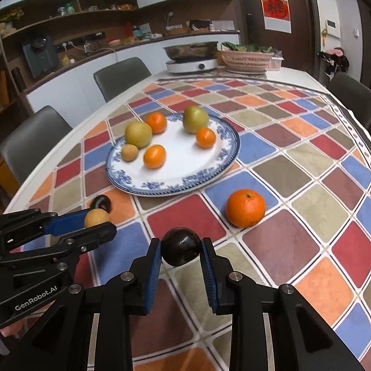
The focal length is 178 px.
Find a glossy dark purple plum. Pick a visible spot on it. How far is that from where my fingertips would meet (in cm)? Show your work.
Where the fingertips would meet: pixel (182, 244), depth ≈ 12.9 cm
Glossy dark purple plum: pixel (181, 246), depth ≈ 11.1 cm
Forward = object depth − fingertip depth = 11.1 − 12.9 = -1.8 cm
Right of the fingertips ≈ -0.1 cm
Down from the fingertips ≈ -0.4 cm
Distance = √(forward² + right² + down²) = √((-1.8)² + (-0.1)² + (-0.4)²) = 1.8 cm
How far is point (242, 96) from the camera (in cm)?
40.1
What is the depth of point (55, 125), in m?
0.661
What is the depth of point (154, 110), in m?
0.412
